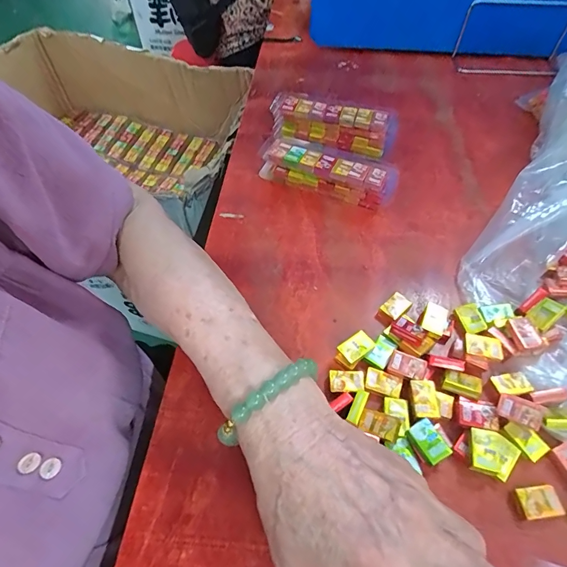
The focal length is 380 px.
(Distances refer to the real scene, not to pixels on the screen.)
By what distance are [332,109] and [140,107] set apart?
59.0cm

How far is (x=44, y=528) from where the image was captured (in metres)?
0.239

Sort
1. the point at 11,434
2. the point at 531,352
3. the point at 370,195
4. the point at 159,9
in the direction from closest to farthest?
the point at 11,434
the point at 531,352
the point at 370,195
the point at 159,9

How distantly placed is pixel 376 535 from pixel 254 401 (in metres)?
0.078

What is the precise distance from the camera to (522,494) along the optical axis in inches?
9.29

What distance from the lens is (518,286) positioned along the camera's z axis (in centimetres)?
33.5

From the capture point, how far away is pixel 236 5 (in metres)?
0.861

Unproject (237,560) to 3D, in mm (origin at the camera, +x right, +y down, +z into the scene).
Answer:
(-27, 161, 222)

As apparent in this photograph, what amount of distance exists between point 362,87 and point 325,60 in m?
0.081

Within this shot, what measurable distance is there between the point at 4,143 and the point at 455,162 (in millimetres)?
449

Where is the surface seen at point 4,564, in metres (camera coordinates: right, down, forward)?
(-0.160, 0.161, 0.219)

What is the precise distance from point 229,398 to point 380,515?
0.090 meters

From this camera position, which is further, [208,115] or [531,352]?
[208,115]

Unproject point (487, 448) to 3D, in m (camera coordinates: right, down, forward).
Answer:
(0.130, 0.105, 0.242)

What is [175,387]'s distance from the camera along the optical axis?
0.912 ft

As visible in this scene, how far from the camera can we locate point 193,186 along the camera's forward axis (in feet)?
1.640

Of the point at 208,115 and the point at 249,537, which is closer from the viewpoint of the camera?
the point at 249,537

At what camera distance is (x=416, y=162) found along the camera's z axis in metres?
0.465

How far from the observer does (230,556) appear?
0.734ft

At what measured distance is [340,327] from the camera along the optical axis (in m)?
0.312

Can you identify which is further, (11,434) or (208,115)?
(208,115)

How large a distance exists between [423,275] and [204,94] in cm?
61.3

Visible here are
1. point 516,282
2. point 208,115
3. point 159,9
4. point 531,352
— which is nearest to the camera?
point 531,352
